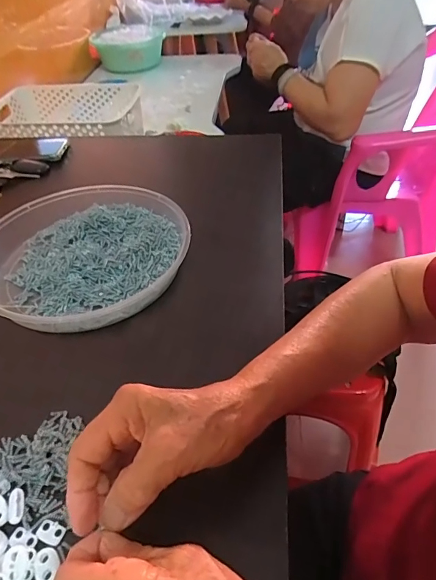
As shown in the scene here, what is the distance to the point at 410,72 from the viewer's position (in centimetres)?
99.3

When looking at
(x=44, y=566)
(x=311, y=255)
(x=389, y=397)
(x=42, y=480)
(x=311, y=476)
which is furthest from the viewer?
(x=311, y=255)

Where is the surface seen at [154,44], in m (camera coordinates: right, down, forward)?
(-0.207, -0.799, 1.354)

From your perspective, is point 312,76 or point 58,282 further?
point 312,76

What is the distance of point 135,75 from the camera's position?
1.353 metres

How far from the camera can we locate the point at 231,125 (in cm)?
154.4

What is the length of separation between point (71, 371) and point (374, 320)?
270mm

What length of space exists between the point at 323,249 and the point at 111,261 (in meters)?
0.944

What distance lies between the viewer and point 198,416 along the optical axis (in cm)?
24.1

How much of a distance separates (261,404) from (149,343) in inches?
7.01

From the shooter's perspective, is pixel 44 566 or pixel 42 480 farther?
pixel 42 480

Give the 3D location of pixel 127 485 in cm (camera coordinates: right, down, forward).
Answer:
(-5.1, 11.0, 23.3)

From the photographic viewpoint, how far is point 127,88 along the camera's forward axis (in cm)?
92.0

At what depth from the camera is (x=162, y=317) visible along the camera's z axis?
1.382ft

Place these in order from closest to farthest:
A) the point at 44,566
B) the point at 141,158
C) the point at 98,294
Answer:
1. the point at 44,566
2. the point at 98,294
3. the point at 141,158

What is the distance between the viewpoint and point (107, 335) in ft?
1.337

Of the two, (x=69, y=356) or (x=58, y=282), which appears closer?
(x=69, y=356)

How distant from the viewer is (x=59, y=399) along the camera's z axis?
36.4 centimetres

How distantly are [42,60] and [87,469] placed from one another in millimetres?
1329

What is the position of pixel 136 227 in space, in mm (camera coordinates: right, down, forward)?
(-99, -76, 505)

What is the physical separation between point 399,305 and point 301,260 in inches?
38.98

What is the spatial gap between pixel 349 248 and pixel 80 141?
122.4 cm

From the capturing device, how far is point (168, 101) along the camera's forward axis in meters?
1.132
